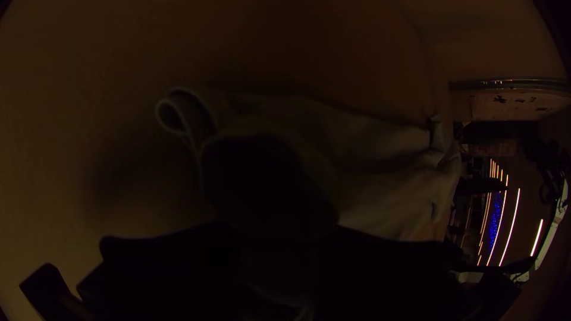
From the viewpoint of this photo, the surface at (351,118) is 14 cm away.
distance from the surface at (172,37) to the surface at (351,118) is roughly 13 cm
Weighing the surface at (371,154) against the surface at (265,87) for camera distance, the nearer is the surface at (265,87).
